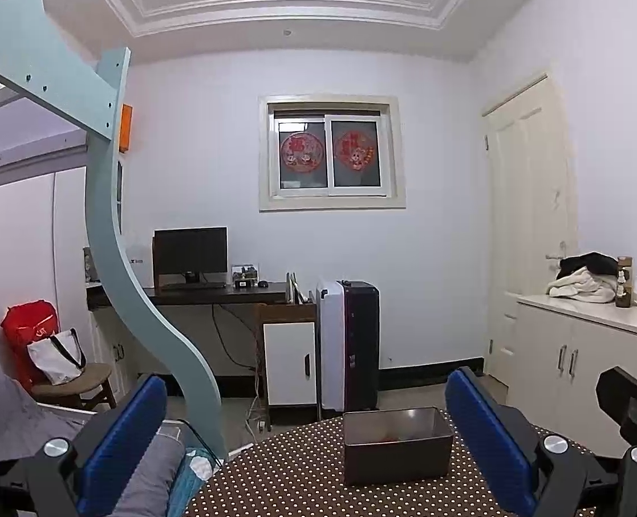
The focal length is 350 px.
<question>Looking at this photo, what's the depth of pixel (575, 369)? Roughly is fine.</question>
<answer>The camera is 3 ft from pixel (575, 369).</answer>
<question>Looking at this photo, what's the depth of pixel (174, 63)? Roughly is fine.</question>
<answer>The camera is 7 ft from pixel (174, 63).</answer>
<question>Looking at this photo, what's the depth of pixel (493, 112)? Roughly is fine.</question>
<answer>The camera is 7 ft from pixel (493, 112).</answer>
